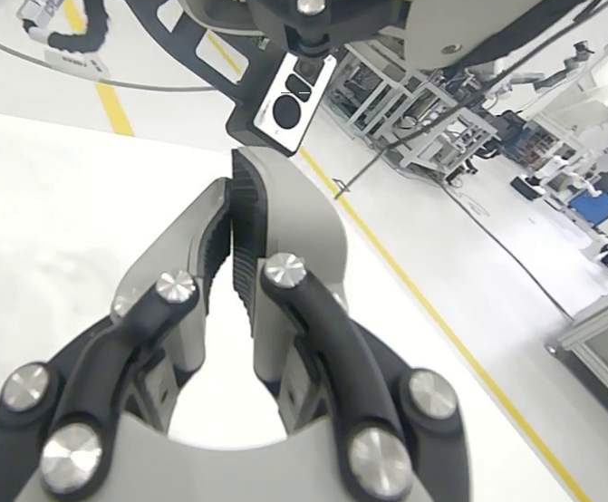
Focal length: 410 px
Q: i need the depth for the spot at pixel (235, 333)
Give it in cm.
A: The camera is 38.4 cm from the spot at pixel (235, 333).
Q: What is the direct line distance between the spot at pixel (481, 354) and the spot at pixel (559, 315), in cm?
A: They're about 185.9 cm apart.
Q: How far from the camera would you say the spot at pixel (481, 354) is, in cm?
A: 246.8 cm or so.
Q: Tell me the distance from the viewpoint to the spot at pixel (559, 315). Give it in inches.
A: Its depth is about 155.0 in.
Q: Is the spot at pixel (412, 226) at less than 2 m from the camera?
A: Nope
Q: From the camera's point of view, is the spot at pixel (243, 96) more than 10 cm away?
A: Yep
